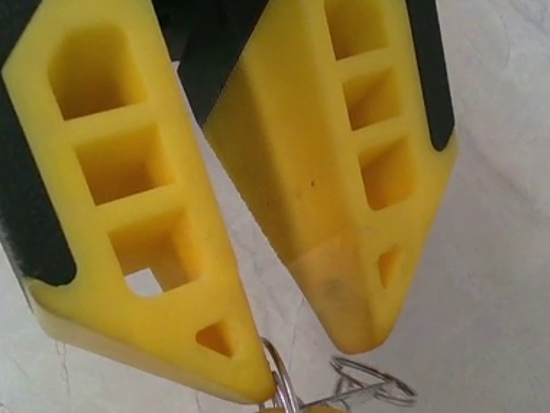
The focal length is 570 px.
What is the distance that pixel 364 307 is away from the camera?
9.3 cm

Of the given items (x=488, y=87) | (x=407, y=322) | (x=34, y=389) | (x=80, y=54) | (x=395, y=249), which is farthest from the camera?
(x=488, y=87)

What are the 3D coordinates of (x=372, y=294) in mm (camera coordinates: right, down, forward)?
(16, 14, 91)

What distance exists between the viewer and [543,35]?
1.461ft

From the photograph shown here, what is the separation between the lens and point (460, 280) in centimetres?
34.5

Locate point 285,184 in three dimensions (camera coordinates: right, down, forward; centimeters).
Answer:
(0.2, -0.4, 10.5)

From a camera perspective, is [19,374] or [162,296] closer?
[162,296]

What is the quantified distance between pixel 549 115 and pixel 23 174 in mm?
420

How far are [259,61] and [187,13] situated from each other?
0.095 feet

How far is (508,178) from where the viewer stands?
38.3cm

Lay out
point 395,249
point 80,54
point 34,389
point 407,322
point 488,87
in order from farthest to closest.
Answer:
1. point 488,87
2. point 407,322
3. point 34,389
4. point 395,249
5. point 80,54

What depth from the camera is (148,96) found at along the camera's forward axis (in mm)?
73

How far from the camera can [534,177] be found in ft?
1.271

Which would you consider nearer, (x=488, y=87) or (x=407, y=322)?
(x=407, y=322)

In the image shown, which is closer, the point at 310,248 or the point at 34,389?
the point at 310,248

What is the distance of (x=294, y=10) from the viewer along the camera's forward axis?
0.087 meters

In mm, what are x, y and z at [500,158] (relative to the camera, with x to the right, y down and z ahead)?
(155, -33, 388)

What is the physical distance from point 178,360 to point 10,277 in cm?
25.7

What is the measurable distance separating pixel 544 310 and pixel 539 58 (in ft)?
0.662

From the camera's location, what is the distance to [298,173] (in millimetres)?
99

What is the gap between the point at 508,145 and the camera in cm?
39.5

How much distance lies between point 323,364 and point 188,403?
2.96 inches

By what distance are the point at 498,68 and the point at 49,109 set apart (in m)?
0.414
